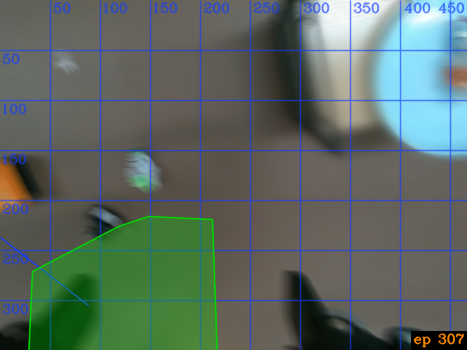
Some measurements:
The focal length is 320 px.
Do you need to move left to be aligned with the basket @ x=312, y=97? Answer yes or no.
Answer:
No
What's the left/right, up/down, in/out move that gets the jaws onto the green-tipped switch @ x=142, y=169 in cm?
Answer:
11.1 cm to the left; 1.1 cm up; 38.6 cm forward
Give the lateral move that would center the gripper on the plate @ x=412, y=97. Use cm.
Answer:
22.9 cm to the right
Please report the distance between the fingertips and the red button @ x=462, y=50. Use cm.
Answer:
35.4 cm
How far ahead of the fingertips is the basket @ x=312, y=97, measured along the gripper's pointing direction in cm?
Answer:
20.7 cm
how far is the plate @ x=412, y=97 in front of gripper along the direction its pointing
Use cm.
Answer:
20.2 cm
